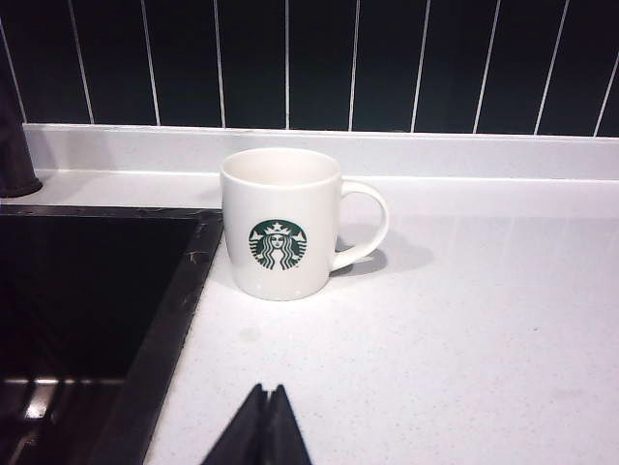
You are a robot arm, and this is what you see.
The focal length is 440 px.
If I'm looking through this camera, how far away is the mug at x=282, y=224 (millimeters)?
Answer:
287 mm.
i need the depth for point x=204, y=136
[millimeters]
Answer:
529 mm.
Guess how far point x=551, y=27 is from the lens. [millimeters]
Answer:
498 mm.
What depth would a depth sensor at the camera report for point x=342, y=282 (millimeters)?
Answer:
346 mm.
